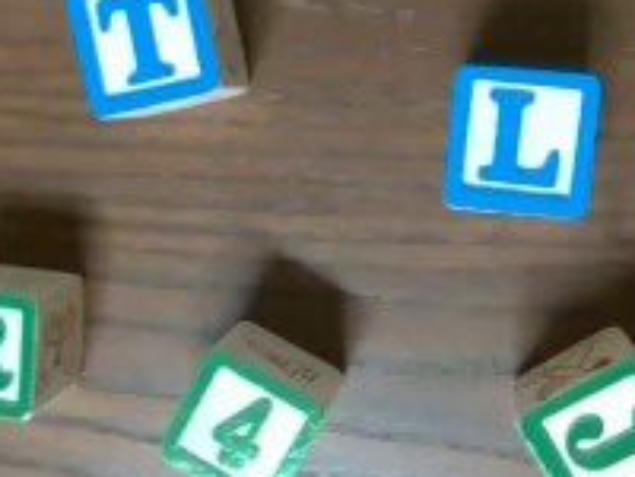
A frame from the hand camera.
Point (554, 402) appears at a camera distance of 8.7 inches.
The range from the camera to point (284, 173) is 10.0 inches.
The estimated depth of point (439, 182) from the camera is 9.8 inches.
The distance from point (350, 424) to point (554, 402) is 2.3 inches.
From the viewpoint of this photo, point (265, 125) is 10.0 inches away.
